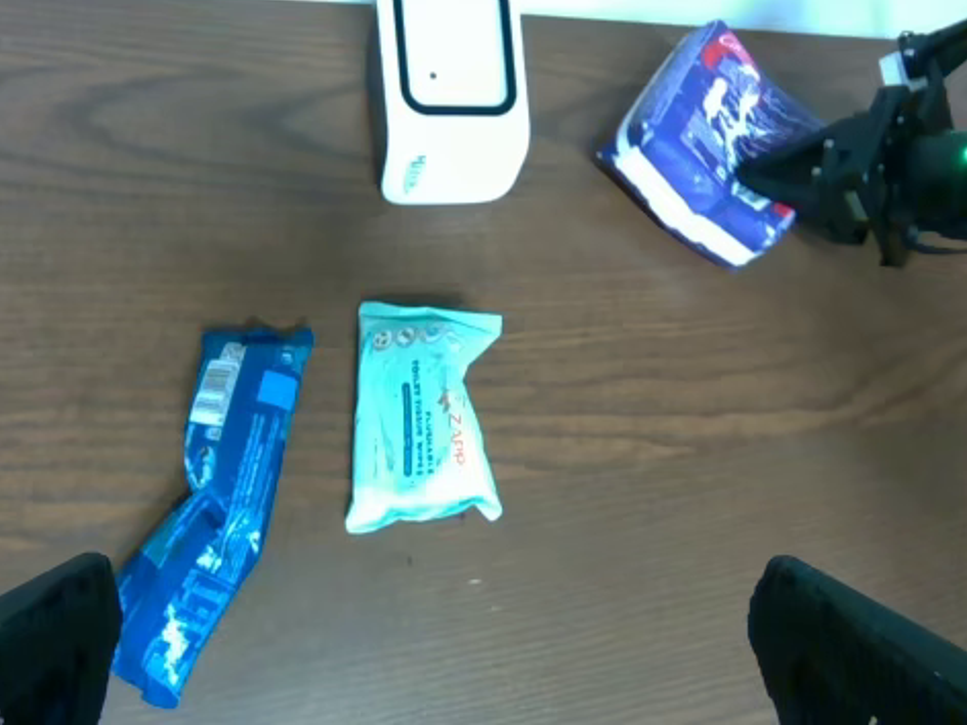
How far should I advance the hand so its fingertips are level with the blue packet near (709, 117)? Answer in meters. Leave out the unit. -> 0.400
How far must I translate sideways so my jaws align with the teal packet near (423, 478)? Answer in meters. -> left: 0.004
How much should the claw move across and up or down to aim at the blue packet near (709, 117)? Answer in meters. -> right: 0.186, up: 0.021
Move the end effector until it points at the white scanner near (455, 117) — how far in each direction, sideways and vertical? Answer in meters. -> right: 0.014, up: 0.028
How far does the camera sit from the teal packet near (423, 478)? Answer in meters. Leave out the unit. -> 0.342
Find the depth of the white scanner near (455, 117). Answer in meters. Leave out the unit. -> 0.385
